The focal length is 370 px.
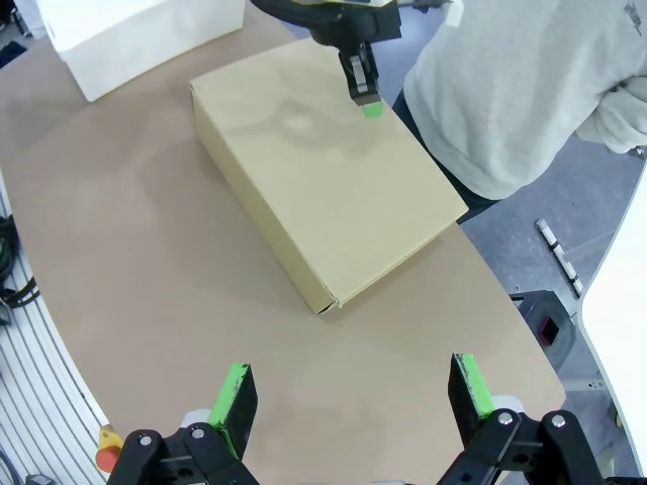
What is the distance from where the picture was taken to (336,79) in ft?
1.503

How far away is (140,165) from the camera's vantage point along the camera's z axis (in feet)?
1.641

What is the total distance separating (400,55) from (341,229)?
2026 mm

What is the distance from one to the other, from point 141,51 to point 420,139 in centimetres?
57.6

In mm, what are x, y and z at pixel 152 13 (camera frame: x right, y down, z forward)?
(-262, -369, 436)

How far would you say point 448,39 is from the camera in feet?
1.739

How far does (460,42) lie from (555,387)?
61.1cm

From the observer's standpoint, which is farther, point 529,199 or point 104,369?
point 529,199

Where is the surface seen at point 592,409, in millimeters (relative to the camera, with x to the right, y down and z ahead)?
(1439, 836, 1430)

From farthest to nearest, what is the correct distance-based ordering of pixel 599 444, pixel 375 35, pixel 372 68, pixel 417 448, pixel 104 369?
pixel 599 444 > pixel 417 448 > pixel 104 369 > pixel 372 68 > pixel 375 35

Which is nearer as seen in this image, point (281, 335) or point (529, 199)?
point (281, 335)

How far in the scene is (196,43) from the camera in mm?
575

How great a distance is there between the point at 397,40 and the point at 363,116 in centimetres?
199.7

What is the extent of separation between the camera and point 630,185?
2.029 m

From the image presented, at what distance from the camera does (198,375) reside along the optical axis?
43.7 centimetres

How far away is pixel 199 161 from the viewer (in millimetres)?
520

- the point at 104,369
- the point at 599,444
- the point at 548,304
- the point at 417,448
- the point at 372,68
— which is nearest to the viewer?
the point at 372,68

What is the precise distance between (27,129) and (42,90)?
0.094 m

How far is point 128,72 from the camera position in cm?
51.7

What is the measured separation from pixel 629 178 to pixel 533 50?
265.8 cm

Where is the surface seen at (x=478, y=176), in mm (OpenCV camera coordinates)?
(309, -150, 667)

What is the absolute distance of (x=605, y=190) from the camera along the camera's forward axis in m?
1.927

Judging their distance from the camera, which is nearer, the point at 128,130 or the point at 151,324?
the point at 151,324
